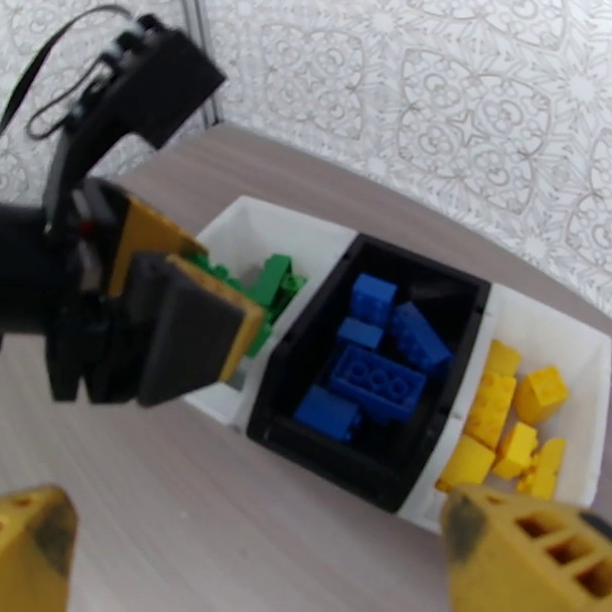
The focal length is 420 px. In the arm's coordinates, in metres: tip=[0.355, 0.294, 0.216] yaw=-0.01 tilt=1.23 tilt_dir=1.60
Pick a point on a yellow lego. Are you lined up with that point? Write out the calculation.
Yellow lego: at (542, 392)
Where the gripper would land if it went straight down: (301, 585)
Gap right in the picture ≈ 0.197 m
Gap up in the picture ≈ 0.110 m
Picture right, in the arm's axes = (cos(yaw), sin(yaw)) = (cos(-0.01), sin(-0.01)) = (1.000, -0.010)
Picture up, in the arm's axes = (-sin(yaw), cos(yaw)) = (0.010, 1.000)
Move = gap right · picture right + gap up · picture up = 0.197 · (1.000, -0.010) + 0.110 · (0.010, 1.000) = (0.198, 0.108) m
Goal = tip + move = (0.355, 0.294) + (0.198, 0.108) = (0.553, 0.402) m
Length of the move = √(0.198² + 0.108²) = 0.226 m
Lined up (within 0.02 m)? 0.226 ≥ 0.02, so no
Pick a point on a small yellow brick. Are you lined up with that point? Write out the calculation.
Small yellow brick: at (486, 422)
Where the gripper would land if it went straight down: (301, 585)
Gap right in the picture ≈ 0.145 m
Gap up in the picture ≈ 0.099 m
Picture right, in the arm's axes = (cos(yaw), sin(yaw)) = (cos(-0.01), sin(-0.01)) = (1.000, -0.010)
Picture up, in the arm's axes = (-sin(yaw), cos(yaw)) = (0.010, 1.000)
Move = gap right · picture right + gap up · picture up = 0.145 · (1.000, -0.010) + 0.099 · (0.010, 1.000) = (0.146, 0.098) m
Goal = tip + move = (0.355, 0.294) + (0.146, 0.098) = (0.501, 0.392) m
Length of the move = √(0.146² + 0.098²) = 0.176 m
Lined up (within 0.02 m)? 0.176 ≥ 0.02, so no
